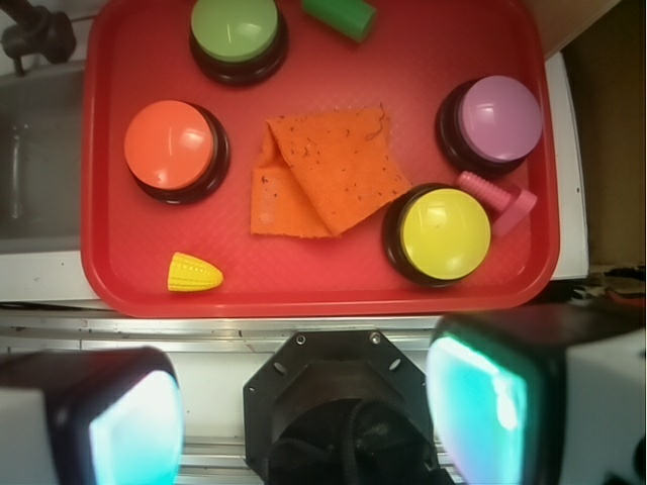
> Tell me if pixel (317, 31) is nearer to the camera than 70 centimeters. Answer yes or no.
yes
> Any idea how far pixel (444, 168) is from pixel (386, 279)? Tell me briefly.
Straight line: 11.2 centimeters.
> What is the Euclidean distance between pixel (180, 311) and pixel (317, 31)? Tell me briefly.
About 27.8 centimeters.
